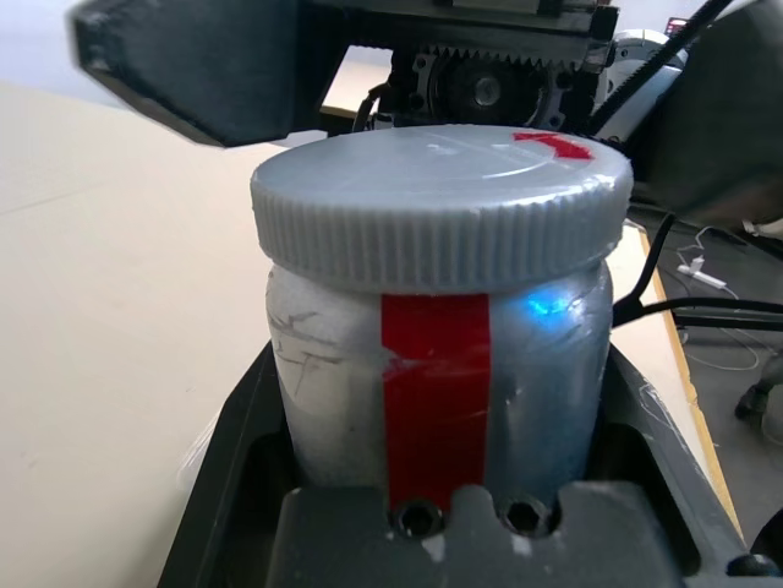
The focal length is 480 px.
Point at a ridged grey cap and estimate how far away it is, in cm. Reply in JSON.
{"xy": [455, 208], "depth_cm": 5.7}
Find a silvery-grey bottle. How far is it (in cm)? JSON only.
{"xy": [438, 290], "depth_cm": 6.1}
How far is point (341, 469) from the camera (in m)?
0.074
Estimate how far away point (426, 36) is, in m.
0.126
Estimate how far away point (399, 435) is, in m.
0.068
